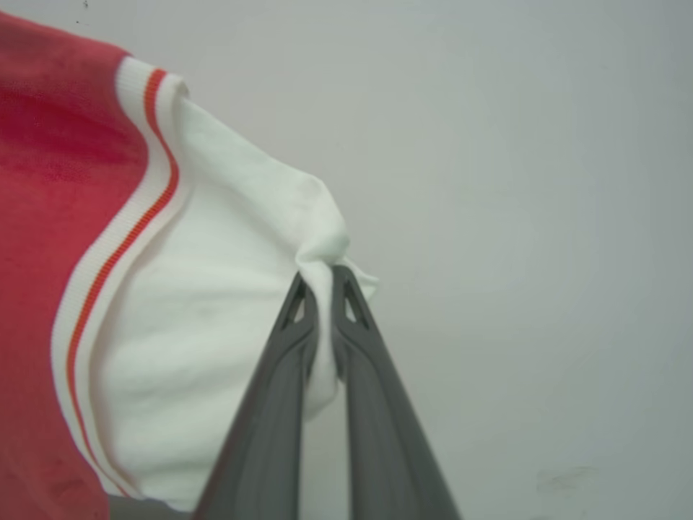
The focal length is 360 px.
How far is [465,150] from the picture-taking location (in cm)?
24.0

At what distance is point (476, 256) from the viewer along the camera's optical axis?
256mm

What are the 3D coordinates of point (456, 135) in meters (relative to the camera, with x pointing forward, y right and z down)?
(0.237, 0.072, -0.082)

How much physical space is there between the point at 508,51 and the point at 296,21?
0.136m

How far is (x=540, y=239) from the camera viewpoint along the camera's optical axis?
0.256m

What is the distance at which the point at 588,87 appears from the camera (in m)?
0.233

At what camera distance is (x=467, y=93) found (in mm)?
231

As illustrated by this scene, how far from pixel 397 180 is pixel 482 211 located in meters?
0.063

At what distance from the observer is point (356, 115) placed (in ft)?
0.759

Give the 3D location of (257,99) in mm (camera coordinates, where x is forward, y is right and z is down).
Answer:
(229, -59, -107)

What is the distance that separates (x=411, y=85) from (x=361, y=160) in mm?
56

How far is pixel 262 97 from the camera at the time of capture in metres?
0.229

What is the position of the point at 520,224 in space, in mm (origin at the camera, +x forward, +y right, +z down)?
(253, 120, -24)

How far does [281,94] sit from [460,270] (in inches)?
6.76

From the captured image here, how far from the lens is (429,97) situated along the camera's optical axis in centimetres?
23.1

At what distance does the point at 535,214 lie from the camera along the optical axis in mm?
252

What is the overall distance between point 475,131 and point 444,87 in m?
0.035

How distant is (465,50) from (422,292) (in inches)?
6.31
